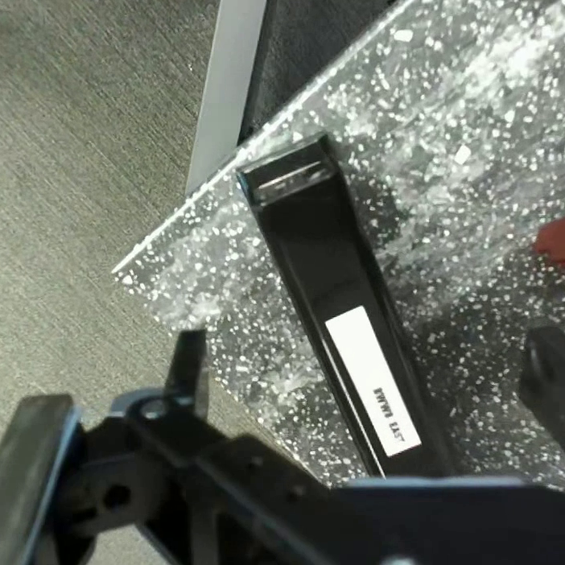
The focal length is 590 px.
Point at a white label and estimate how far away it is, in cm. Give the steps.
Position in the image: (350, 328)
Opposite edges: (343, 313), (404, 450)
Apparent size = √((404 − 343)² + (450 − 313)²) = 150 px
True size ≈ 6.1 cm
Distance = focal length × true size ÷ apparent size = 590 × 6.1 ÷ 150 = 24.0 cm
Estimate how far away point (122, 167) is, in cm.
106.9
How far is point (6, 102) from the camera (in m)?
1.039
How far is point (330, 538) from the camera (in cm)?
7.3
